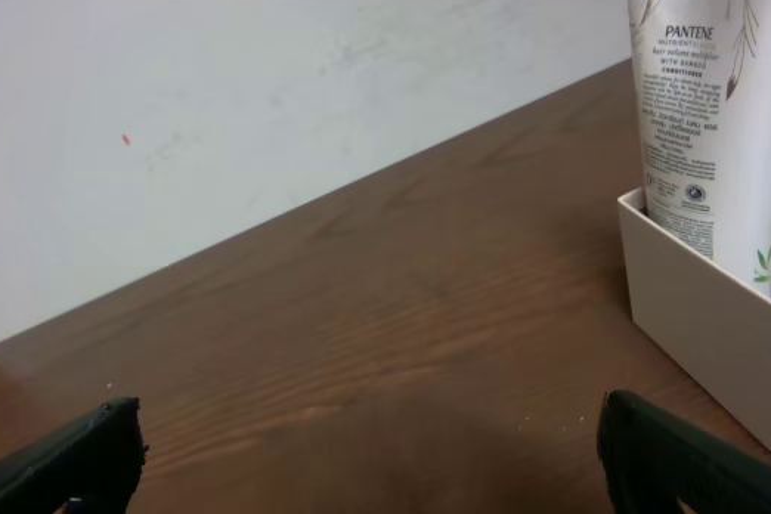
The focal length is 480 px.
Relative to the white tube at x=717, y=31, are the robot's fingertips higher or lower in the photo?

In the photo, the robot's fingertips appear lower than the white tube at x=717, y=31.

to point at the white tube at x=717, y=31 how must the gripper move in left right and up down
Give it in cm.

Approximately 12.2 cm right and 6.8 cm up.

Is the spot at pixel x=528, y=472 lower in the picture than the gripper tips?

Yes.

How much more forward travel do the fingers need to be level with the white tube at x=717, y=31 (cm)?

About 10.8 cm.

